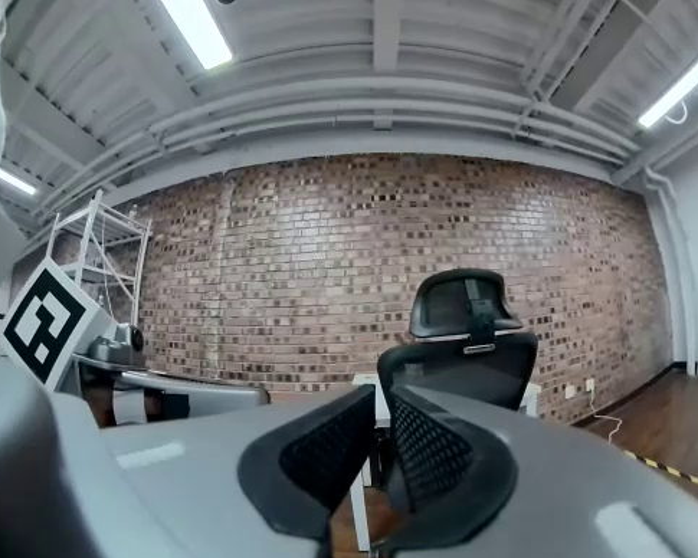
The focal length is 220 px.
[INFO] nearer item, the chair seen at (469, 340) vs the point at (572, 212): chair seen at (469, 340)
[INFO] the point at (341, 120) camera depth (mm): 1404
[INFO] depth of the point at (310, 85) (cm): 114.7
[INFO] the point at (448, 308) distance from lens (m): 0.540
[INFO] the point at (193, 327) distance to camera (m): 1.477
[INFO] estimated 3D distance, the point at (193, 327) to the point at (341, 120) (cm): 186.7
